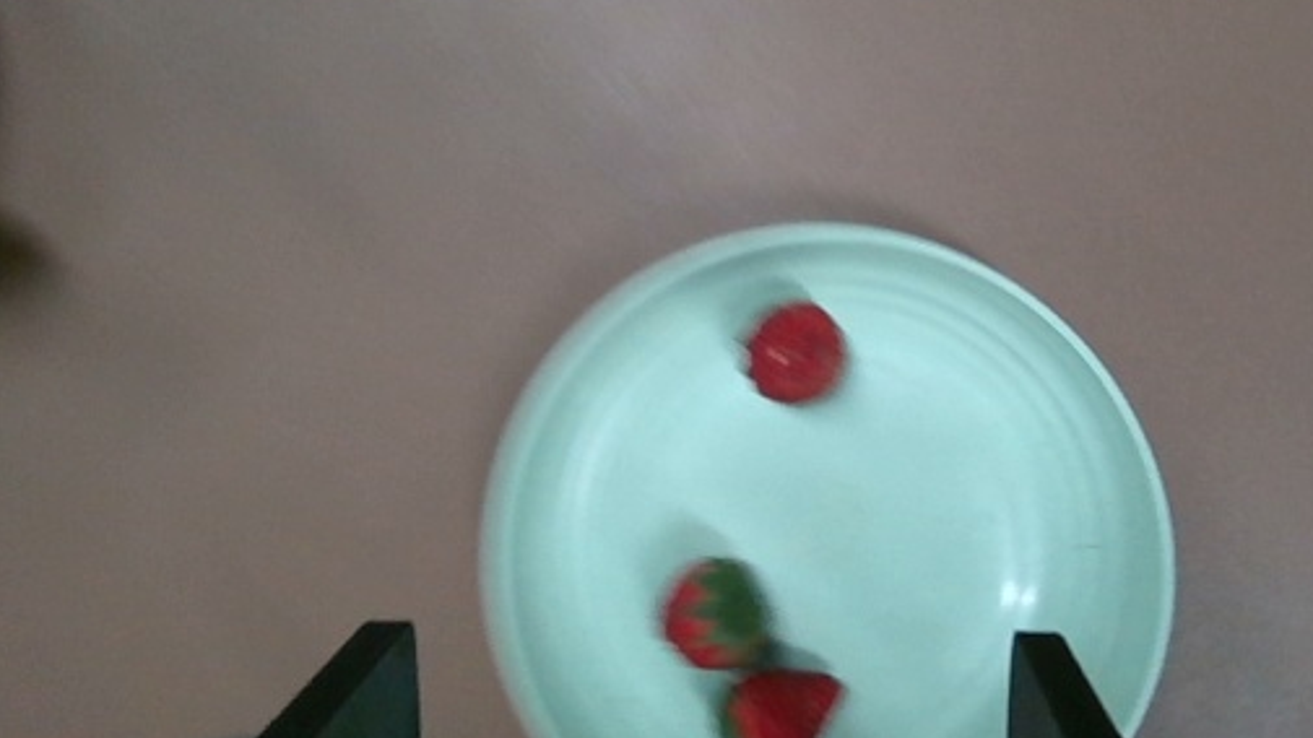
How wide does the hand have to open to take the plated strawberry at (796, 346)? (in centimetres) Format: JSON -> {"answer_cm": 2.8}
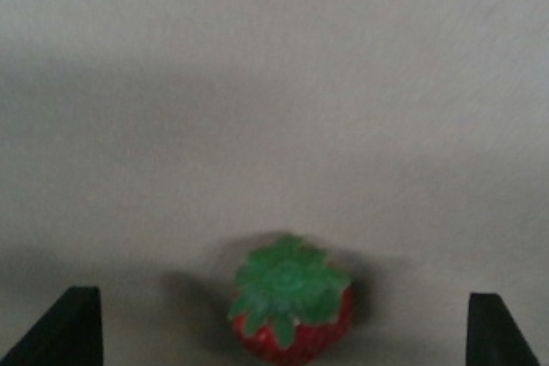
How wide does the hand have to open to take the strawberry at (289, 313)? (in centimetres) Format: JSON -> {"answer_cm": 3.0}
